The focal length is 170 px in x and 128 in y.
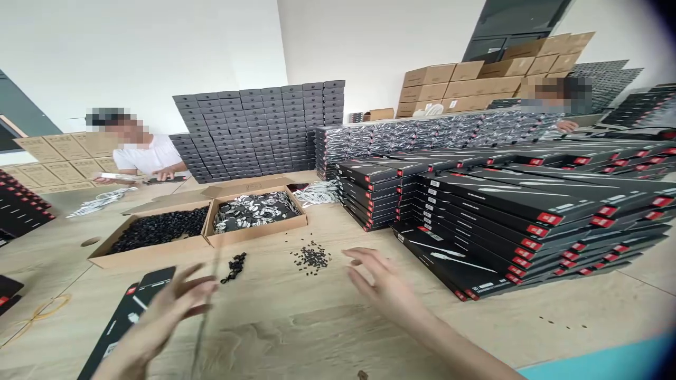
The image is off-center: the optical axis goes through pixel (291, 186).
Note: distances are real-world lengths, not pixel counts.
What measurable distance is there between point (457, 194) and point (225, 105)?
3.094ft

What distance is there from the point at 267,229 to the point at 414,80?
3121mm

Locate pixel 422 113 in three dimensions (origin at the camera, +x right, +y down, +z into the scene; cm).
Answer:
(163.3, -121.7, 210.3)

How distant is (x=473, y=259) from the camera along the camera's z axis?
350 mm

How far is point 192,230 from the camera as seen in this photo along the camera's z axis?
601mm

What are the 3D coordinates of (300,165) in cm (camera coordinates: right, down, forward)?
(5.8, -17.6, 104.1)

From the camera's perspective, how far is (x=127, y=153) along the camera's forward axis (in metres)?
1.17

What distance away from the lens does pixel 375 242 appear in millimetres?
468

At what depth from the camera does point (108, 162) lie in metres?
2.47

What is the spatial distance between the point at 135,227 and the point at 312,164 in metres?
0.90

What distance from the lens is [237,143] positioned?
2.968 ft

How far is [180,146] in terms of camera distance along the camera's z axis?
867mm

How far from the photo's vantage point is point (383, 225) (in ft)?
1.58

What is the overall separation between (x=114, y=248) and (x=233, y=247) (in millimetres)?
363

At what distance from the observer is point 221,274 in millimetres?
413

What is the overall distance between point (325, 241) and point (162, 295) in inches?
14.83

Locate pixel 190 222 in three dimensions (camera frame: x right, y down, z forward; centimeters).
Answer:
(-38.1, 17.7, 63.8)

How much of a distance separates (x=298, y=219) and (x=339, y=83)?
0.82 meters
